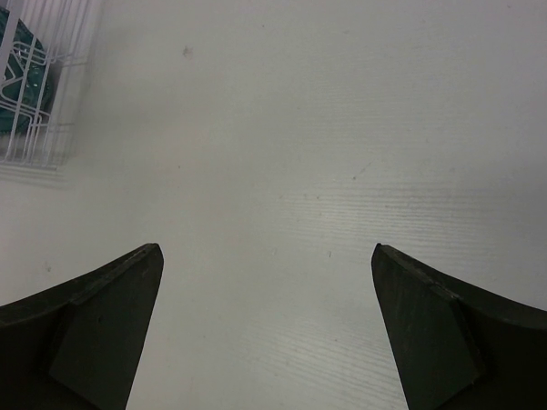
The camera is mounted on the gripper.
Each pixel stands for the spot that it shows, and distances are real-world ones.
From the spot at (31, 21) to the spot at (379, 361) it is thirty-one inches.
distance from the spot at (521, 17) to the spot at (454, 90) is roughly three inches
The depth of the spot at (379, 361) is eleven inches.
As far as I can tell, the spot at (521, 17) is ten inches from the camera.
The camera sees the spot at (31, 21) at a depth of twenty-six inches.
